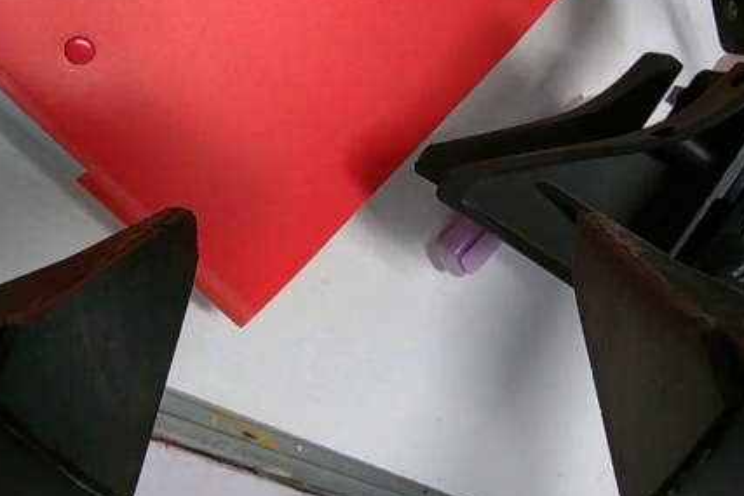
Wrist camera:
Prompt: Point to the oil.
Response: This photo doesn't show any oil.

